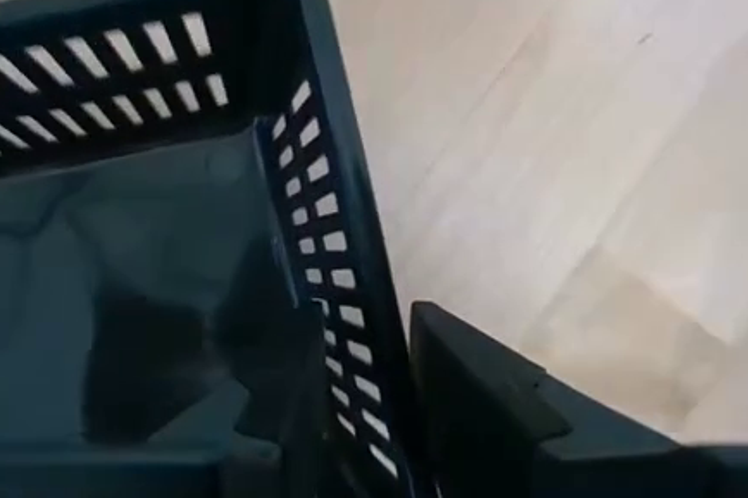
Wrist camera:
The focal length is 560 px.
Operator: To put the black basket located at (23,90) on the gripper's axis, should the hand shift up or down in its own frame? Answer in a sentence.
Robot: To aim directly at the black basket located at (23,90), the end effector must shift, in its own frame, up.
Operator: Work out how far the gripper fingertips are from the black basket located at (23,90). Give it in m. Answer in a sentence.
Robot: Measured from the fingertips, the black basket is 0.079 m away.
